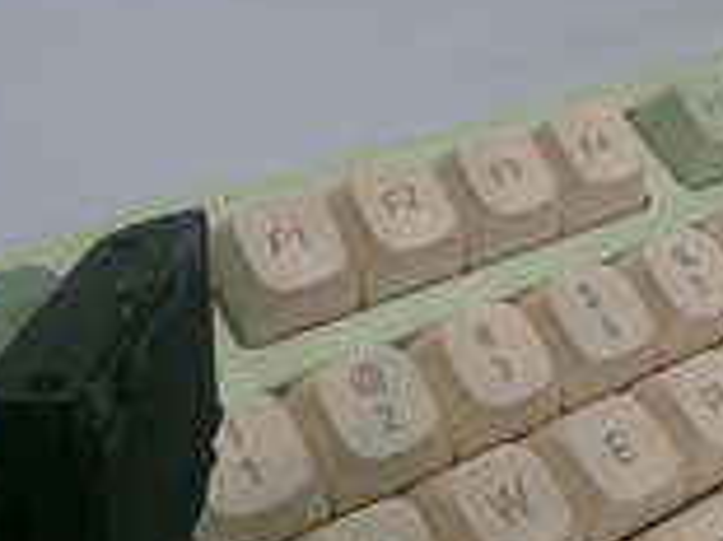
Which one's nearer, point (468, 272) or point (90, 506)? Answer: Point (90, 506).
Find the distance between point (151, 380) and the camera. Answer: ~8.2 centimetres.
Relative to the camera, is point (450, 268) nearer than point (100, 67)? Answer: Yes.
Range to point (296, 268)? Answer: ~13.9 centimetres.
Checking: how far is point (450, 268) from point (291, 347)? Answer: ~2.8 centimetres.
